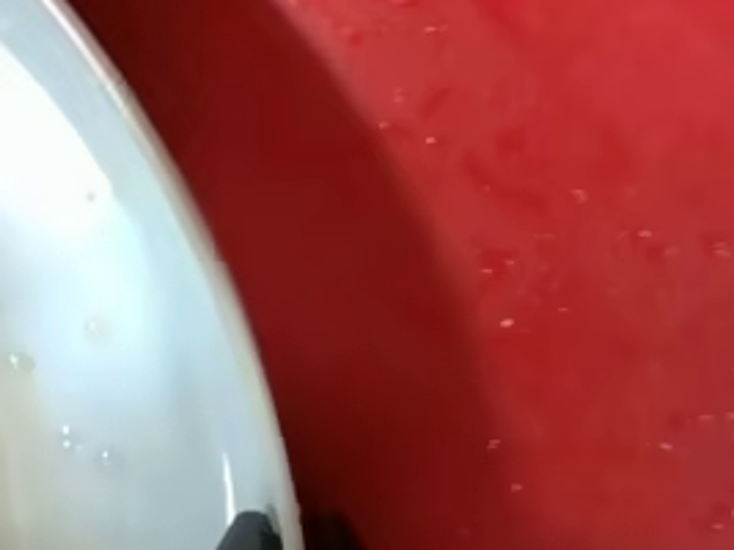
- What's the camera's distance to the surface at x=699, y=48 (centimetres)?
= 8
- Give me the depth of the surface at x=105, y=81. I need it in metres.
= 0.09
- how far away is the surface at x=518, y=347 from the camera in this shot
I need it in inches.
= 4
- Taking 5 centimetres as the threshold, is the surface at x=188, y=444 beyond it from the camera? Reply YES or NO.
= YES
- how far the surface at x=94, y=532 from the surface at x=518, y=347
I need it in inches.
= 2
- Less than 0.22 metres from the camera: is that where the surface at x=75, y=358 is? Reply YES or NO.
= YES
